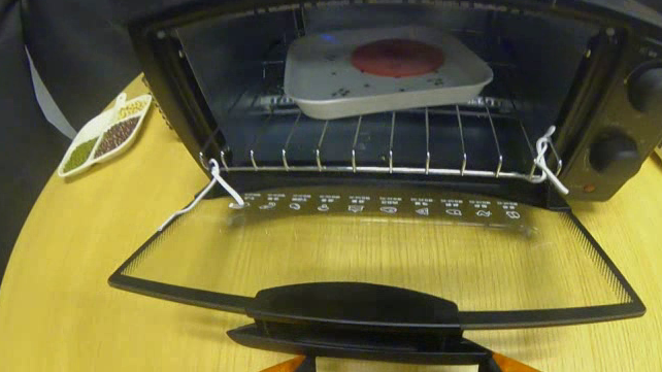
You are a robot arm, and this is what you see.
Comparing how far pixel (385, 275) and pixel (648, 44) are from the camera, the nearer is pixel (648, 44).
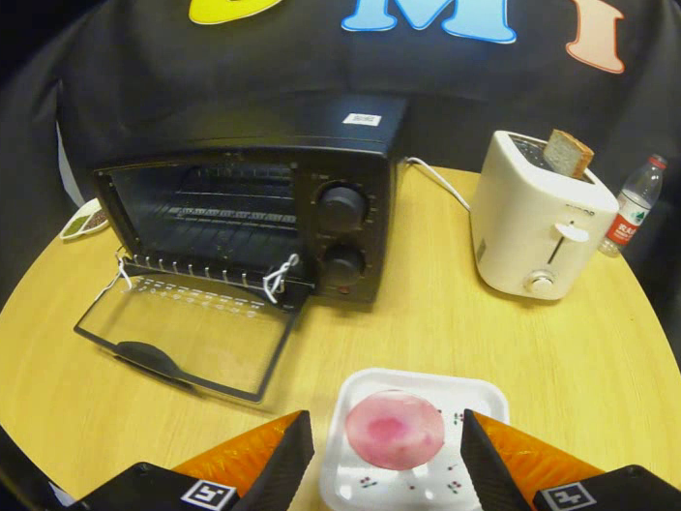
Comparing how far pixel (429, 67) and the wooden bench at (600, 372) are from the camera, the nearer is the wooden bench at (600, 372).
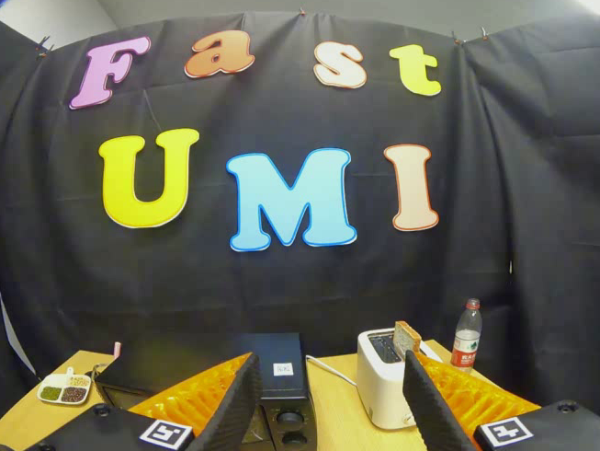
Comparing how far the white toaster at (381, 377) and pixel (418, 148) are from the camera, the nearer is the white toaster at (381, 377).
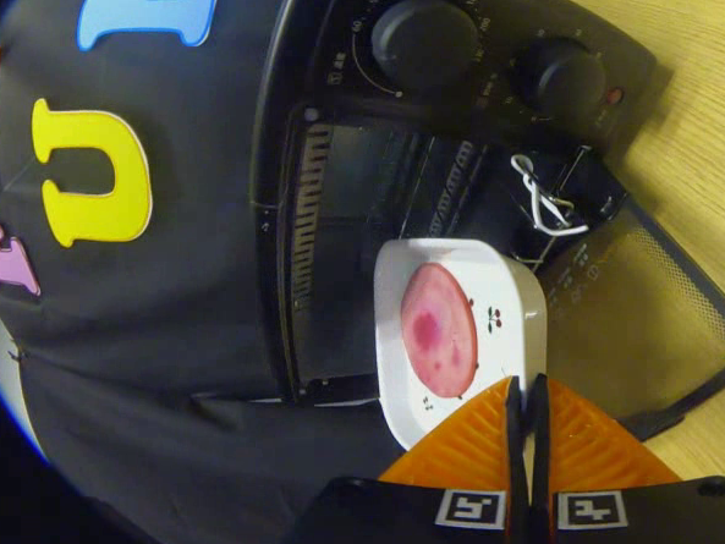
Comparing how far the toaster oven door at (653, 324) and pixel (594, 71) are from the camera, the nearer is pixel (594, 71).
